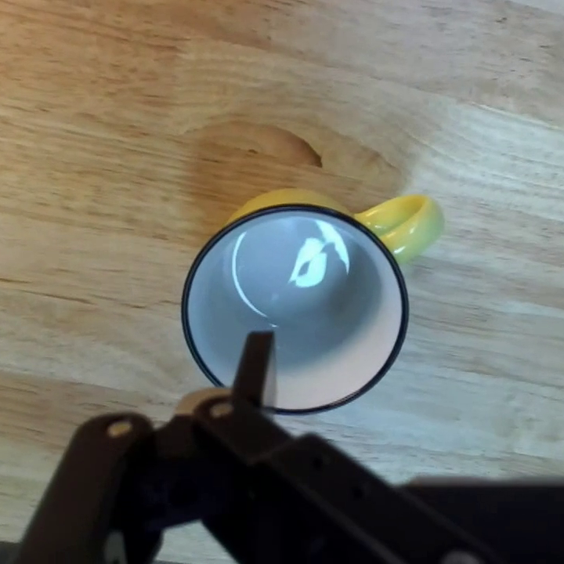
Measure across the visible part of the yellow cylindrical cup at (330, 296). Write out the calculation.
Actual size ≈ 9.1 cm
Edges: (200, 251), (407, 323)
Size in pixels = sqrt((407 - 200)^2 + (323 - 251)^2) = 219 px
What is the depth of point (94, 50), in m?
0.286
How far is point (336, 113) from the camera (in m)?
0.302
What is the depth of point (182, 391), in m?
0.345
